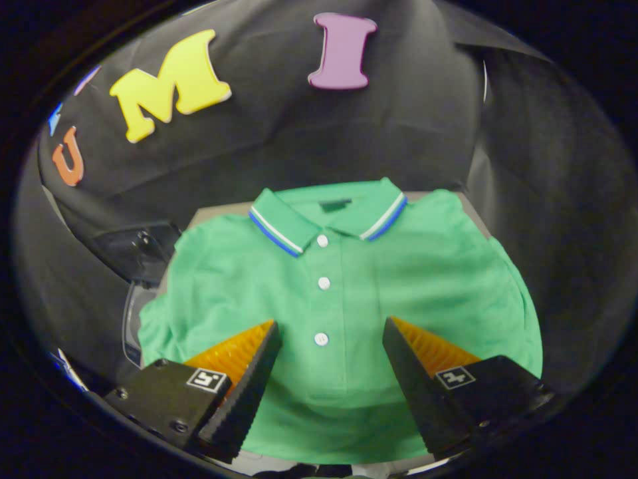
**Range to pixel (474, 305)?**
11.5 centimetres.

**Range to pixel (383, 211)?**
17.7 centimetres.

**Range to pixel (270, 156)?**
52.6 centimetres.

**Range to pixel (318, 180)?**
60.7 centimetres.

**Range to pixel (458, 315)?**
11.6 centimetres.

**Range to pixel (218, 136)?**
44.6 centimetres.

